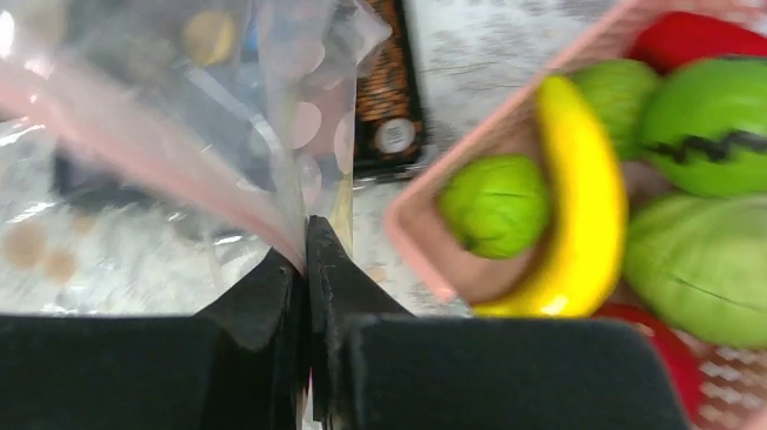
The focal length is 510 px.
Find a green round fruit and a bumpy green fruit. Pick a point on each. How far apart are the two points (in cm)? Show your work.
Green round fruit: at (494, 195), depth ≈ 31.9 cm
Bumpy green fruit: at (619, 81), depth ≈ 32.4 cm
Gap across the image ≈ 11.0 cm
Depth gap = 32.4 − 31.9 = 0.5 cm
Straight-line distance = √(gap across the image² + depth gap²) = √(11.0² + 0.5²) = 11.0 cm
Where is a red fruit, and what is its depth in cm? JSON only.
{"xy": [678, 357], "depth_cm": 27.6}
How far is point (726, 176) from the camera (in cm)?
26.6
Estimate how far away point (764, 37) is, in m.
0.327
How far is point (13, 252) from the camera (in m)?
0.430
